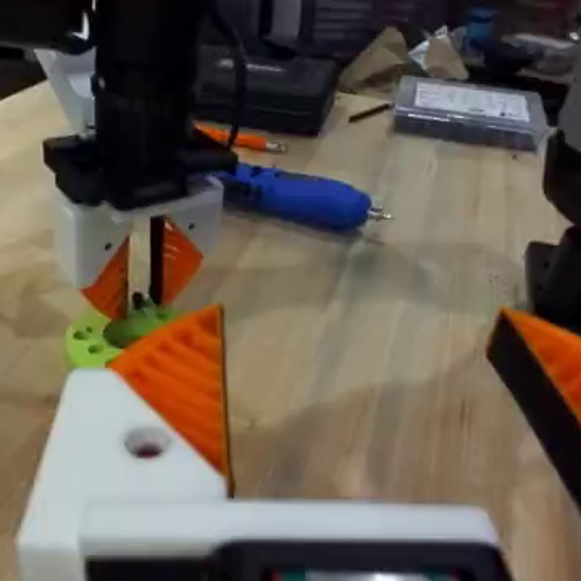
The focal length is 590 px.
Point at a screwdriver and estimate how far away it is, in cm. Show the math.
Location: (312, 200)
Opposite edges: (298, 223), (308, 176)
Size in the image = √((308 - 298)² + (223 - 176)²) = 48 px
Actual size ≈ 4.6 cm
Distance from the camera = focal length · actual size / size in the image = 590 · 4.6 / 48 = 56.5 cm
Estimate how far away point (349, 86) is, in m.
1.01
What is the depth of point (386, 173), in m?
0.69
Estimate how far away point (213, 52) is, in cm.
86.4
